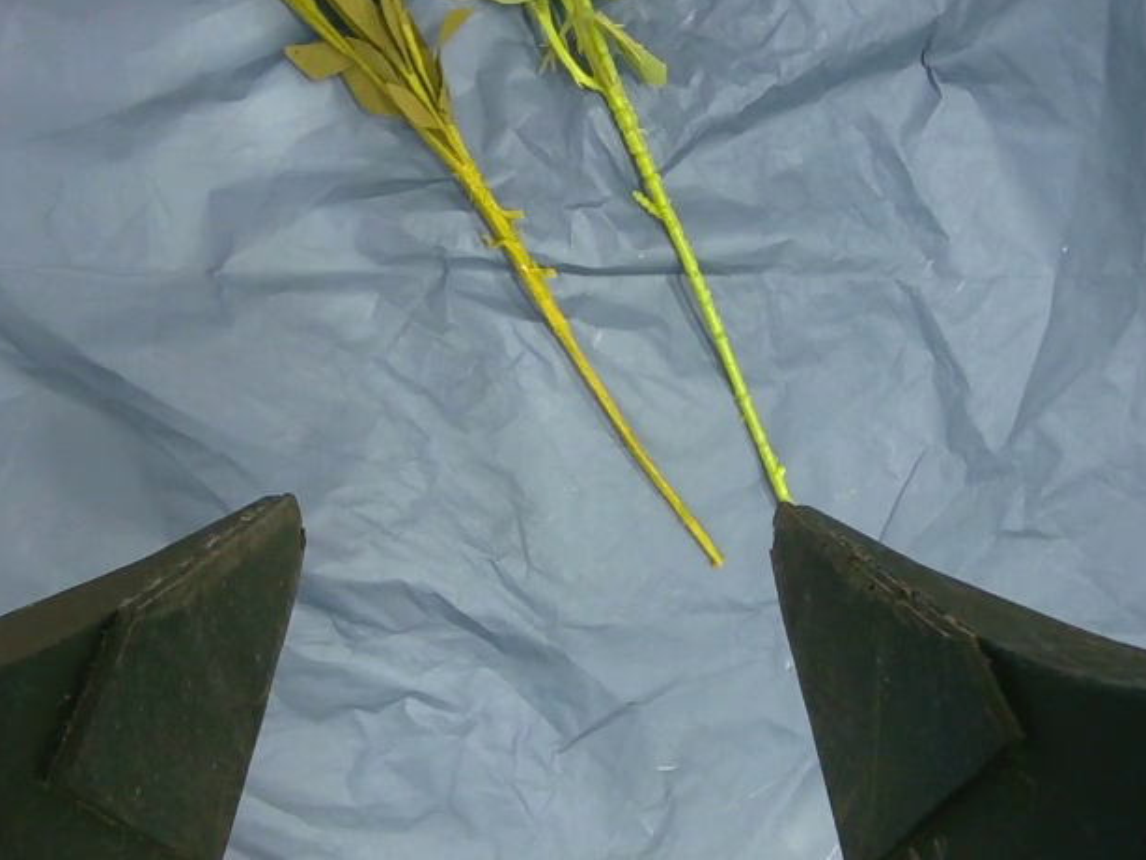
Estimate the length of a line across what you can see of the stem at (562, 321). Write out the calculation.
Real span ≈ 19.7 cm
Opposite edges: (442, 136), (719, 563)
Span in the image = sqrt((719 - 442)^2 + (563 - 136)^2) = 509 px
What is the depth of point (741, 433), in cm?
32.9
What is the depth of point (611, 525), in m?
0.321
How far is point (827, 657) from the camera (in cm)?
12.0
